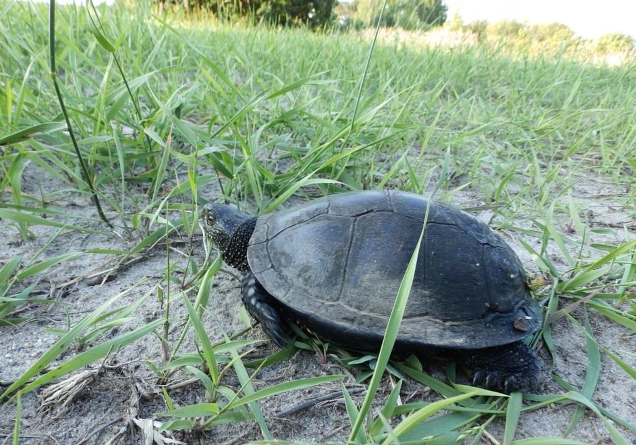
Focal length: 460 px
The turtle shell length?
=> I'd say 6.3 inches.
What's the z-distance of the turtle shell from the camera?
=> Approximately 9.9 inches.
